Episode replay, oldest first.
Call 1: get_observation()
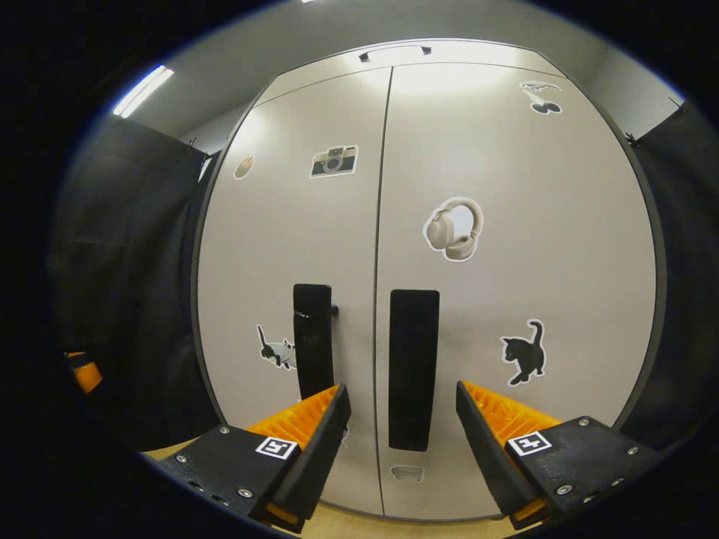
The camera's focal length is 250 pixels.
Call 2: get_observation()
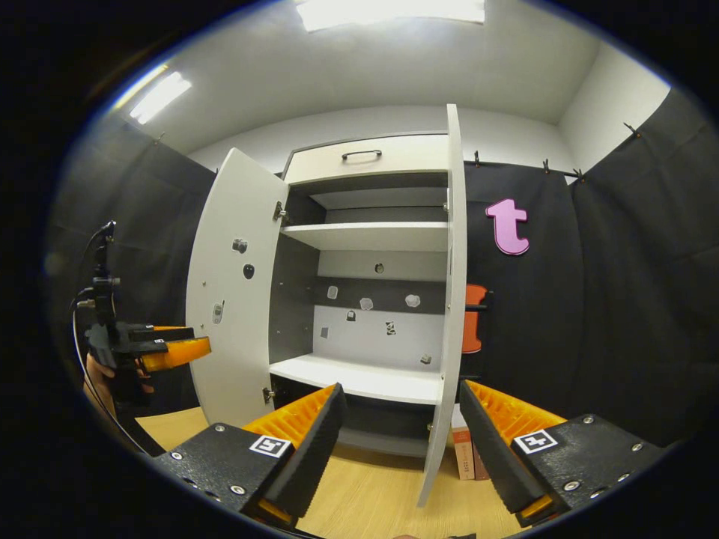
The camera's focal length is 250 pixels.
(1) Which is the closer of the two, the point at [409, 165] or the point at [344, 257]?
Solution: point at [409, 165]
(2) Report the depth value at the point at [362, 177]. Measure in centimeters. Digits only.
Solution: 59.5
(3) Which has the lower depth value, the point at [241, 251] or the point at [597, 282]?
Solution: point at [241, 251]
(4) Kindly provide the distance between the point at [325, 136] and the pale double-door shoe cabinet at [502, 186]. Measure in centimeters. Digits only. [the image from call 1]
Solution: 18.7
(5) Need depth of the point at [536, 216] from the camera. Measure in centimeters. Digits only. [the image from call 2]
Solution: 83.5
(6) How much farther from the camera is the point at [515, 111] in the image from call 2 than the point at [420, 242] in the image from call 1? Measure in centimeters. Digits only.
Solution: 130.5
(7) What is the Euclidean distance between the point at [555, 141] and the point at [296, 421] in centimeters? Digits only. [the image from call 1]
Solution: 31.3
